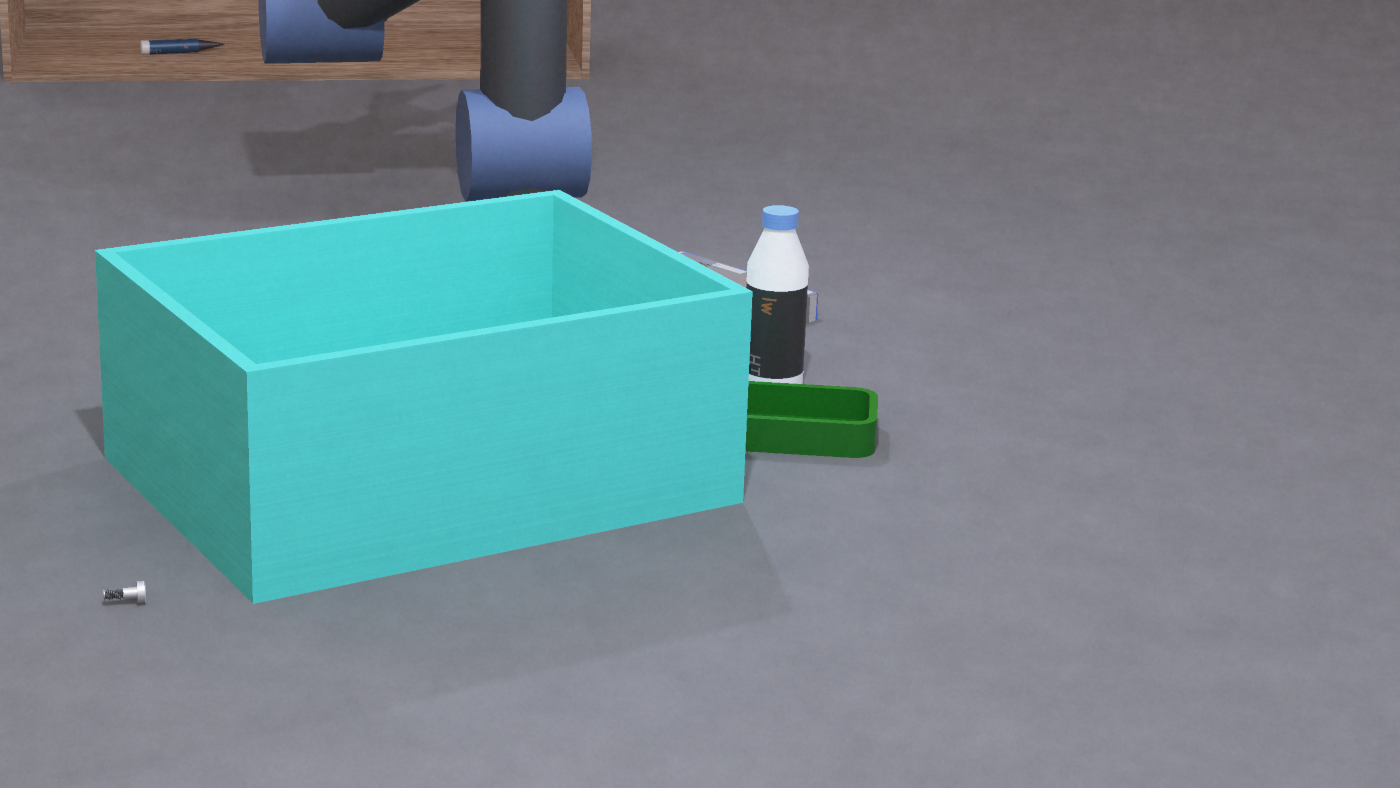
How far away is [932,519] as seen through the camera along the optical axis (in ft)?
6.462

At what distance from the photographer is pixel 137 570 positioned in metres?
1.832

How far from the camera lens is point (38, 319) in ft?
7.636

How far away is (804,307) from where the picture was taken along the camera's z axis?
7.215 ft

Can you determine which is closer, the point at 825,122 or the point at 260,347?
the point at 260,347

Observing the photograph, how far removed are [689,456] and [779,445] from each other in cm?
15.5

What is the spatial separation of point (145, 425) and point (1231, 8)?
230.7 cm

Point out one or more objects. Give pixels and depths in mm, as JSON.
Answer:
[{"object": "bottle", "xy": [778, 299], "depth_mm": 2181}]

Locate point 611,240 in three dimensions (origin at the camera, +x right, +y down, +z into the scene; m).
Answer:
(-0.071, -0.123, 2.079)

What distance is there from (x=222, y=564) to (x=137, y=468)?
17.0 cm

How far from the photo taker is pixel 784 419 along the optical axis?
2.077 meters

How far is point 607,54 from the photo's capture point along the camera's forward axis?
3390mm

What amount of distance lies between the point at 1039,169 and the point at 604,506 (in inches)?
45.57

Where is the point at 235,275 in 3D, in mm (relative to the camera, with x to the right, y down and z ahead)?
(-362, -92, 2022)

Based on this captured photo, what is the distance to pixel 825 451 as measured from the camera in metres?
2.082

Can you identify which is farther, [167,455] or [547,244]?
[547,244]

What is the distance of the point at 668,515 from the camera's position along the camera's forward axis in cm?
195.3
